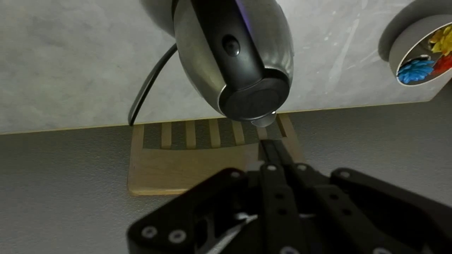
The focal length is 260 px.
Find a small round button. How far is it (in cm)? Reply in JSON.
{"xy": [231, 46], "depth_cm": 23.3}
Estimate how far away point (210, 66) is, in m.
0.268
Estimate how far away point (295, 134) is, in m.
0.625
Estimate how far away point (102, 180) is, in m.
0.603
